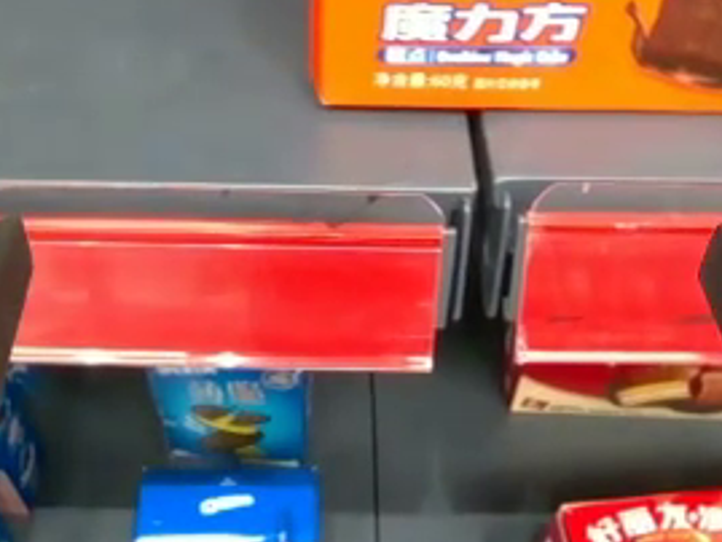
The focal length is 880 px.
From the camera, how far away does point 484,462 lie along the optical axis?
604 millimetres

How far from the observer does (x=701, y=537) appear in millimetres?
470

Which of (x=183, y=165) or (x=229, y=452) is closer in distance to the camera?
(x=183, y=165)

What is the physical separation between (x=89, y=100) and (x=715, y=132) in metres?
0.167

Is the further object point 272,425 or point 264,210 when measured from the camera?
point 272,425

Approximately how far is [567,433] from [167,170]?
461mm

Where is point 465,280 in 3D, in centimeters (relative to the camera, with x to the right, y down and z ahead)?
(2.6, 0.2, 22.7)

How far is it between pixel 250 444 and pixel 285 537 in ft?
0.402

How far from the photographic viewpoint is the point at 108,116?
235 mm

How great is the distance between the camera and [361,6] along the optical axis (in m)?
0.209

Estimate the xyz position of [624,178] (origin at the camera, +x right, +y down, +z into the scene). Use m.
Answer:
(0.064, -0.023, 0.221)

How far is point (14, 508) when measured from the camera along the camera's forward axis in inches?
21.58

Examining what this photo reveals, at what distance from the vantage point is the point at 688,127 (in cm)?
23.4

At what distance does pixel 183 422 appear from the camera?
0.551 metres

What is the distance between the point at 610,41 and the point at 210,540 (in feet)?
1.087

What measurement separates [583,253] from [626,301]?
1.9cm

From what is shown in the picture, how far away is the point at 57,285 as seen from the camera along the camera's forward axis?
220 mm

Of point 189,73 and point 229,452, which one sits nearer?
point 189,73

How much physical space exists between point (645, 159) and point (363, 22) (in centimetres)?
7.9

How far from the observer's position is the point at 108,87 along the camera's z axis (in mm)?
241

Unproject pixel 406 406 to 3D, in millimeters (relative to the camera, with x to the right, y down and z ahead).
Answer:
(30, 96, 626)
